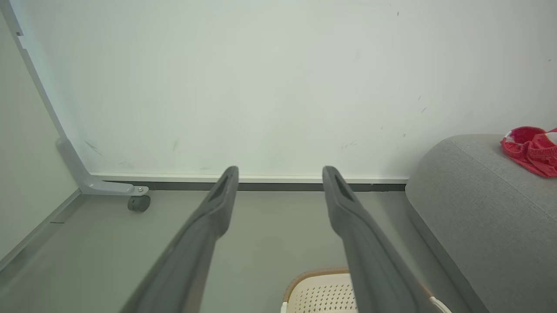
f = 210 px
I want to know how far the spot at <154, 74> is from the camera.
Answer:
Around 540 millimetres
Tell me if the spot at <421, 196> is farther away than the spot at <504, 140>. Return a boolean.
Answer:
True
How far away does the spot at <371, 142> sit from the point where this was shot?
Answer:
Around 708 millimetres
